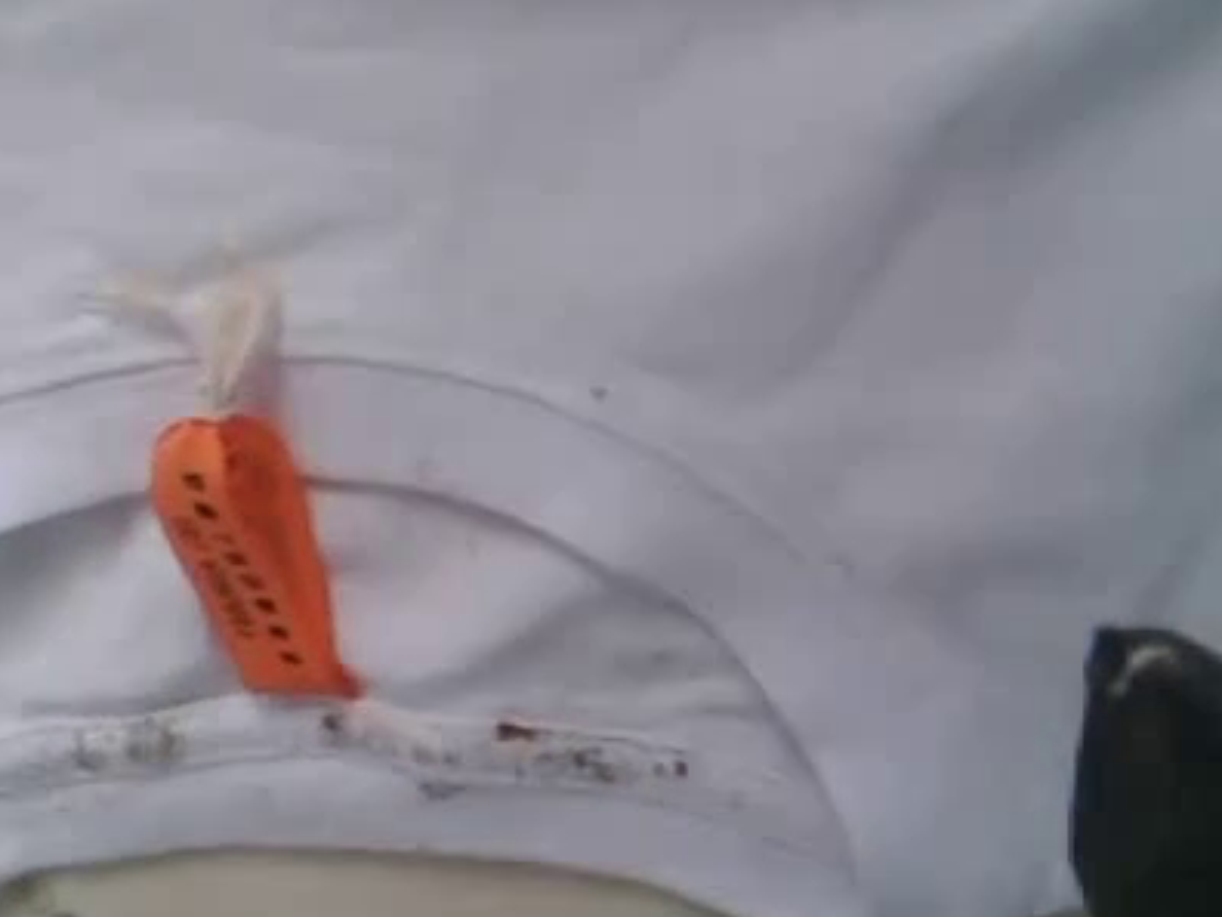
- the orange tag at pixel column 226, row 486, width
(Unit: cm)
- 1.7 centimeters
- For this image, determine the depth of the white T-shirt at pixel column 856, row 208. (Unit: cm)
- 19.8 centimeters
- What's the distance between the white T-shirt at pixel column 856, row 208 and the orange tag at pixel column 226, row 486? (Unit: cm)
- 9.0 centimeters
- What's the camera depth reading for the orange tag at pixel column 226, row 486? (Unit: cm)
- 20.2 centimeters
